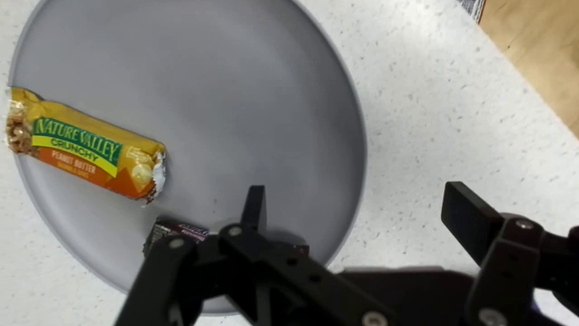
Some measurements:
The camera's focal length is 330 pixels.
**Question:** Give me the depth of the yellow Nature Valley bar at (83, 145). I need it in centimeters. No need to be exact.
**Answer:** ~22 centimeters

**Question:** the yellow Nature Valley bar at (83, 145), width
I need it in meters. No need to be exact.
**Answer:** ~0.04 meters

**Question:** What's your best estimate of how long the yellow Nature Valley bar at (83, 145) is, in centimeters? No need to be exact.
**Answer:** ~12 centimeters

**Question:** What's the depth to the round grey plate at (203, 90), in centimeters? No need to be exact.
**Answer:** ~23 centimeters

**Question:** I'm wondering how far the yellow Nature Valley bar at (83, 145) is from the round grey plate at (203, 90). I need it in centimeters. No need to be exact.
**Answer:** ~9 centimeters

